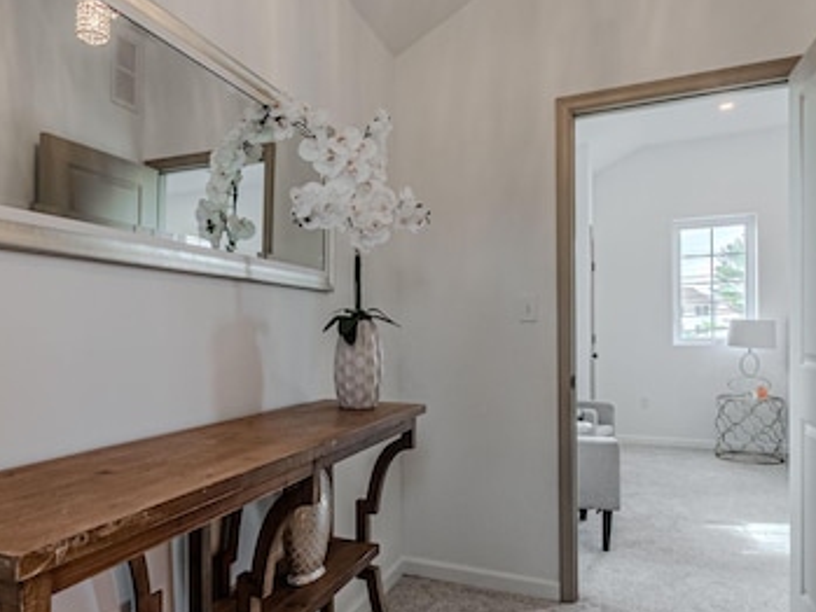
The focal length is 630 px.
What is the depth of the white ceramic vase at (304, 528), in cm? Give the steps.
Endpoints: (315, 473), (315, 581)
Actual span ≈ 28.6 cm
Span in pixels = 581 − 473 = 108 px
Depth = focal length × actual span ÷ span in pixels = 630 × 28.6 ÷ 108 = 166.8 cm
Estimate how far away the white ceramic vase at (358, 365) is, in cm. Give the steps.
Endpoints: (360, 320), (360, 410)
Actual span ≈ 25.9 cm
Span in pixels = 410 − 320 = 90 px
Depth = focal length × actual span ÷ span in pixels = 630 × 25.9 ÷ 90 = 181.3 cm
